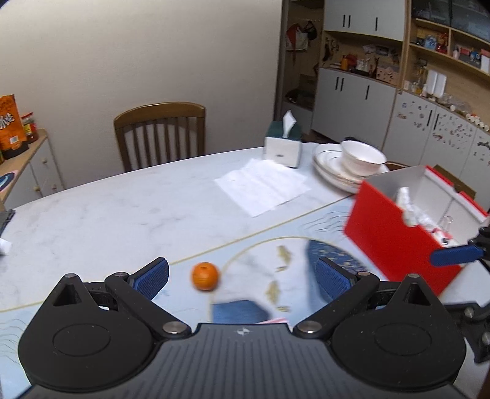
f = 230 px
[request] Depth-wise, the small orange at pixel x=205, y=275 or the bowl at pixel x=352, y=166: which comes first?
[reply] small orange
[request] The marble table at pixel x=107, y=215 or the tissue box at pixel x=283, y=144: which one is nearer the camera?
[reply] marble table
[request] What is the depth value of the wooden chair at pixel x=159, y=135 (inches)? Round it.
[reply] 43
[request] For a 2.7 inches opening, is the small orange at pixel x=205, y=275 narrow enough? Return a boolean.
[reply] True
